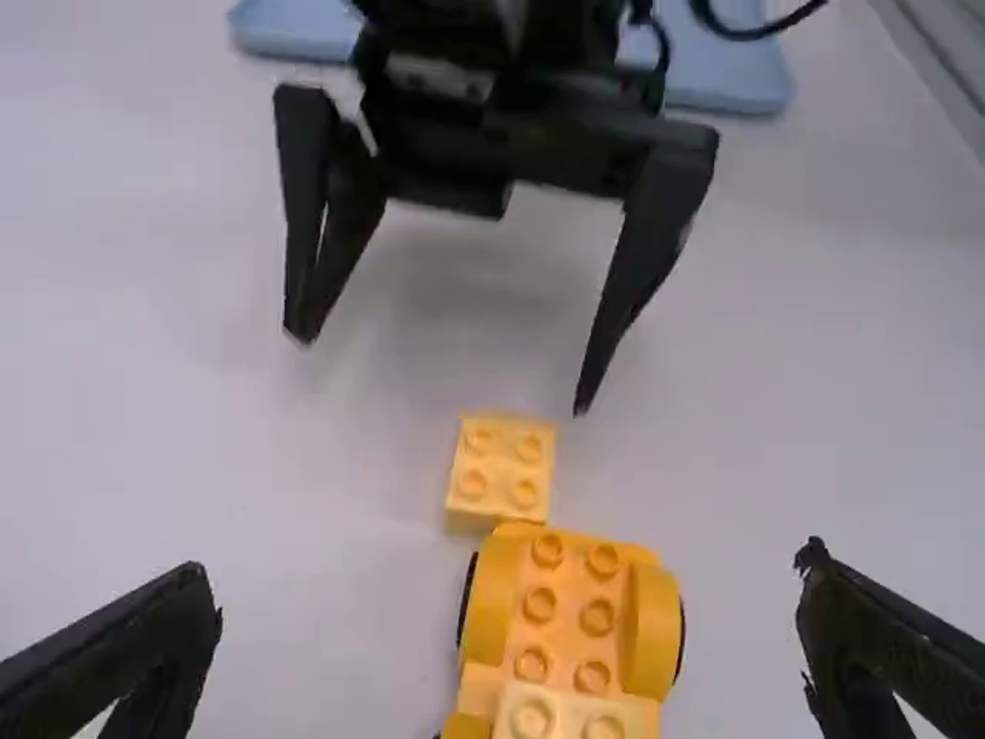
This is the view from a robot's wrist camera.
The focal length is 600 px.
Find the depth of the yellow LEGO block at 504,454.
197mm
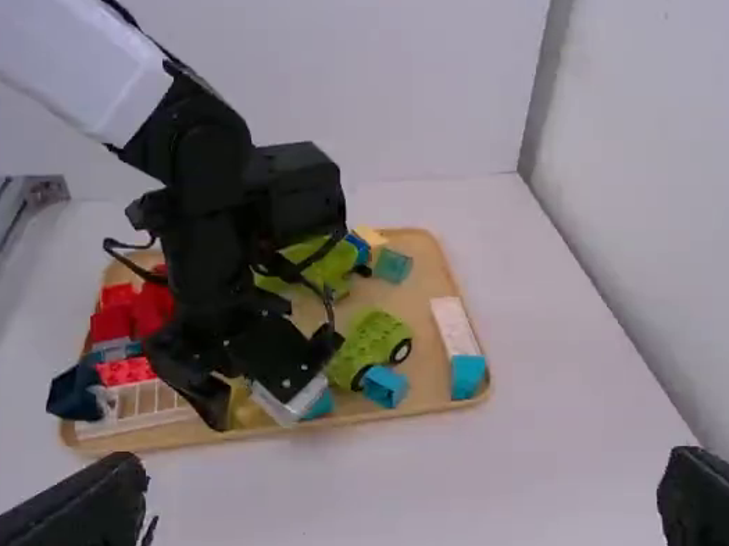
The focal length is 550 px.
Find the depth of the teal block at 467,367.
491mm
